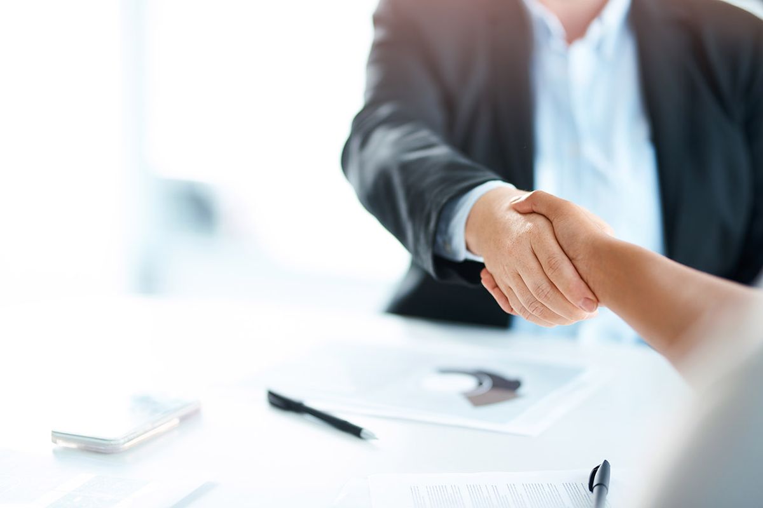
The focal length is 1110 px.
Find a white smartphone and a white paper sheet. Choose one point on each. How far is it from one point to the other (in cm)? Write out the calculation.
White smartphone: at (121, 422), depth ≈ 97.4 cm
White paper sheet: at (439, 387), depth ≈ 111.2 cm
Gap in the image plane ≈ 28.6 cm
Depth gap = 111.2 - 97.4 = 13.8 cm
Total distance = √(gap in the image plane² + depth gap²) = √(28.6² + 13.8²) = 31.8 cm
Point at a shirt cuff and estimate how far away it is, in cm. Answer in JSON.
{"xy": [458, 223], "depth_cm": 116.1}
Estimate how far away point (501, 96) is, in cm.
152.4
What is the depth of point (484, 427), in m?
0.999
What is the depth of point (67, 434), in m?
0.952
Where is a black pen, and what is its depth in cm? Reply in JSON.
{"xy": [318, 415], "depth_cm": 101.3}
